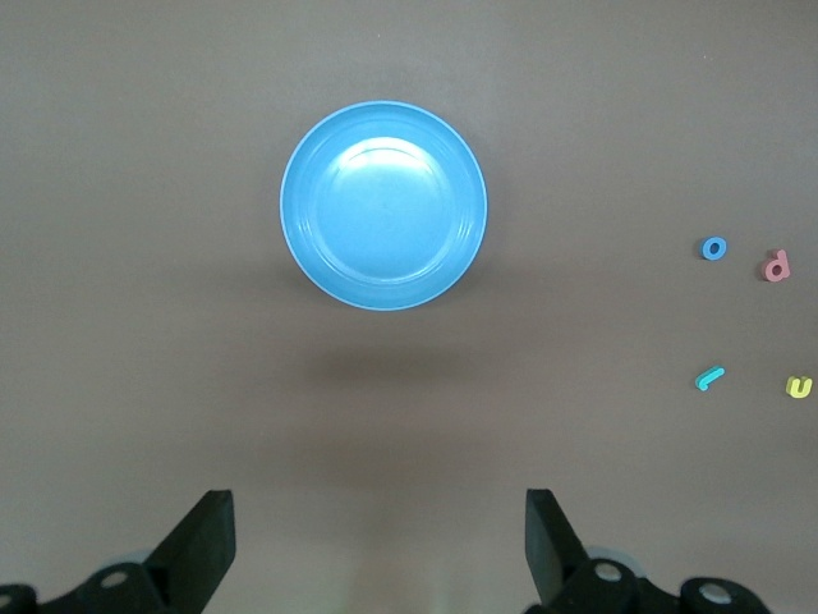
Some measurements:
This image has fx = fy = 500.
**Question:** Teleop check — nudging the hand 500 mm forward, would it still be short of the blue plate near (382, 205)?
(A) No
(B) Yes
**Answer:** A

